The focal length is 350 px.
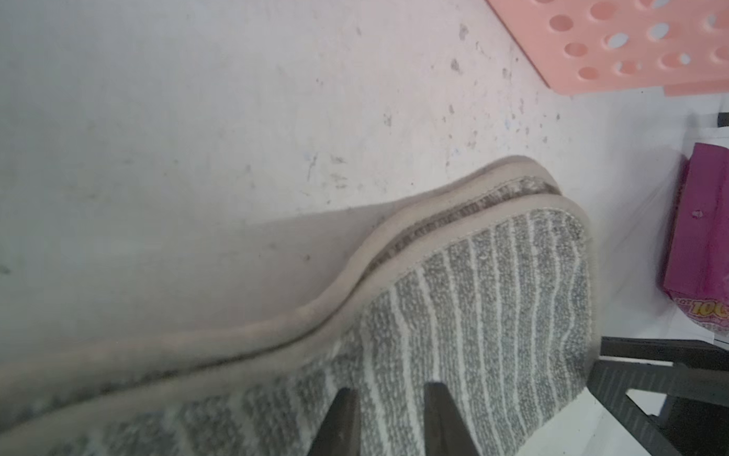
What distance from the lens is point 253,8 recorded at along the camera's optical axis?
0.080m

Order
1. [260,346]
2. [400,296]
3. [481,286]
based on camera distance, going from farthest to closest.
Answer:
1. [481,286]
2. [400,296]
3. [260,346]

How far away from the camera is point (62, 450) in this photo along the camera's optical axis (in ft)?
0.235

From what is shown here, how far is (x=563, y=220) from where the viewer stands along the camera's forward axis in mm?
168

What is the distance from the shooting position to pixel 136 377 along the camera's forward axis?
7.9cm

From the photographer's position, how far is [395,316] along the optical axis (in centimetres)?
11.7

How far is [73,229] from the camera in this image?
0.069m

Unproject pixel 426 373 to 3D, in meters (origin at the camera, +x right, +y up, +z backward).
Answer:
(0.022, -0.047, -0.127)

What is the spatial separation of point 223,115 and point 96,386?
0.194ft

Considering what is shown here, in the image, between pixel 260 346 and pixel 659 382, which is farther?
pixel 659 382

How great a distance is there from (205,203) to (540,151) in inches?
5.86

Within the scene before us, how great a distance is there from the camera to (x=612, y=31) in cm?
11.2

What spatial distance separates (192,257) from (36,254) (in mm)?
27

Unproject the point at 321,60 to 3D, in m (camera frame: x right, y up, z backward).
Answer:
(-0.012, 0.043, -0.092)

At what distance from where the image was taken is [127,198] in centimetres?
7.3

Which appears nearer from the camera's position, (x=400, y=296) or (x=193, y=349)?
(x=193, y=349)

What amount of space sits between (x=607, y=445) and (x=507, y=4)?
31.1cm

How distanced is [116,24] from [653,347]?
0.256 meters

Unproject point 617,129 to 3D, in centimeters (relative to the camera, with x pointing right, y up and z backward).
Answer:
(16.1, 5.9, -21.7)

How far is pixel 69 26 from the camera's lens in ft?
0.207

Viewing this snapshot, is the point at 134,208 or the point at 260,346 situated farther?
the point at 260,346

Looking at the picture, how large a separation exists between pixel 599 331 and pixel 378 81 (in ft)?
0.611

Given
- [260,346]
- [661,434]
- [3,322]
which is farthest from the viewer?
[661,434]
